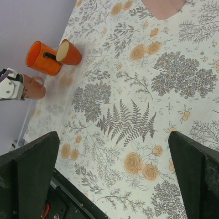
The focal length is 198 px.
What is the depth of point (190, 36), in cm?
36.4
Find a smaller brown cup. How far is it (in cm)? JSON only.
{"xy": [69, 52], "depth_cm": 53.3}
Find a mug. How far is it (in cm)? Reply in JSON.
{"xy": [34, 86], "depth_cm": 53.5}
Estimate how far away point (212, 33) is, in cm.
33.7
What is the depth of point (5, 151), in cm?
72.5
